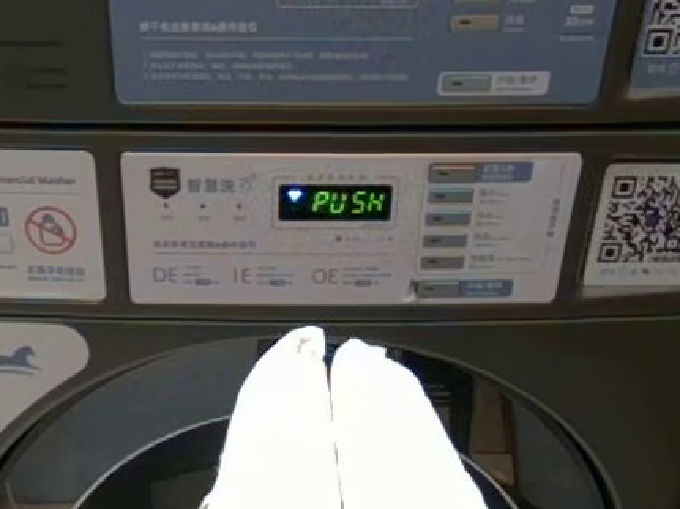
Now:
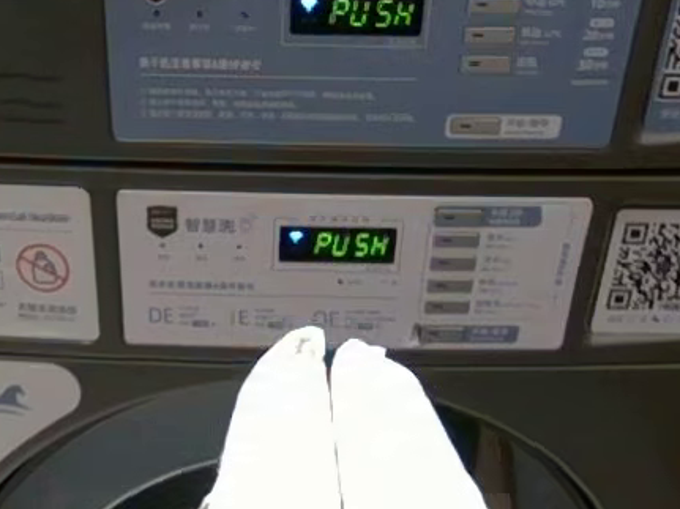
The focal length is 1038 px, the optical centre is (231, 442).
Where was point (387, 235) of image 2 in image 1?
[383, 192]
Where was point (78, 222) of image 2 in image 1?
[83, 185]
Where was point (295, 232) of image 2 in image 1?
[294, 191]
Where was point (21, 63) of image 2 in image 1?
[26, 30]
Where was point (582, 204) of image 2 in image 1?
[572, 159]
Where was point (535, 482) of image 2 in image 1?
[531, 435]
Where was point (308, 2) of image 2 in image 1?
out of view
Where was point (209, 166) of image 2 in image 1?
[209, 127]
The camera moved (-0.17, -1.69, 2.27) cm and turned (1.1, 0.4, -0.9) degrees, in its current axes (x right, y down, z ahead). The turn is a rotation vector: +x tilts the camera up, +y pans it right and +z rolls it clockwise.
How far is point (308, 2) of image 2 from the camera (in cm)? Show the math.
Same point in image 1: out of view, so can't triangulate
Depth by eye ≈ 53.5 cm
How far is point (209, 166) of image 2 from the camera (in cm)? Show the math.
Same point in image 1: (209, 127)
Lens distortion: small
Without the rotation = (209, 127) rotated by (-1.1, -0.4, 0.9) degrees = (207, 148)
Parallax in y = 148 − 166 = -18 px
Pixels from centre = 148 − 442 = -294 px
Depth = (focal length × move down − pixels from centre × move ahead) ÷ parallax = (1038 × (-1.69) − (-294) × 2.27) ÷ (-18) = (-1754.22 − (-667.38)) ÷ (-18) = -1086.84 ÷ (-18) = 60.4 cm
